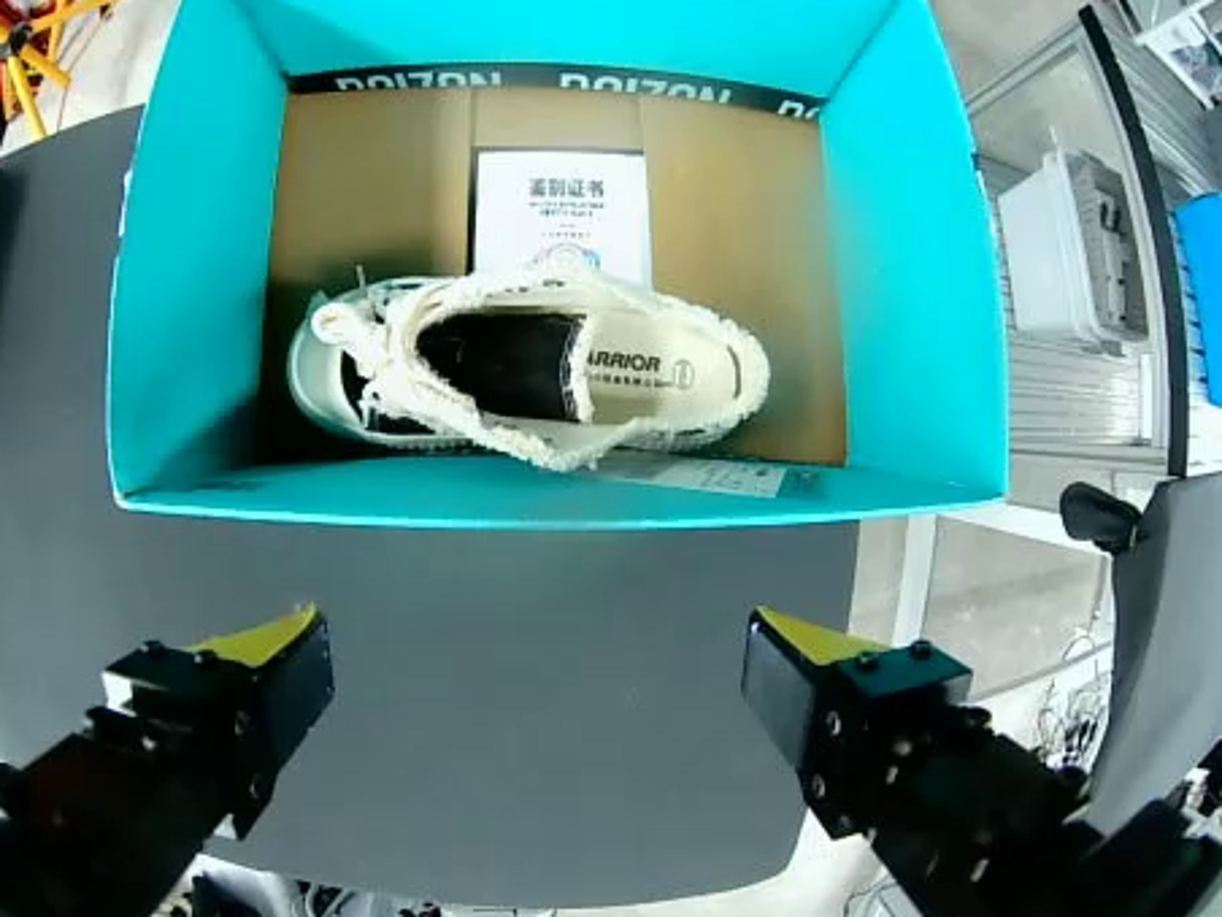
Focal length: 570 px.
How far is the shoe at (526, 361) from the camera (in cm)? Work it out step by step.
True size ≈ 9.0 cm
Edge pixels: (511, 272), (545, 467)
Size in pixels = √((545 − 511)² + (467 − 272)²) = 198 px
Distance = focal length × true size / size in pixels = 570 × 9.0 / 198 = 25.9 cm
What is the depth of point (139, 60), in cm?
107.2
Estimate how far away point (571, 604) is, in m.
0.351
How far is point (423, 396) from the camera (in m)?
0.258
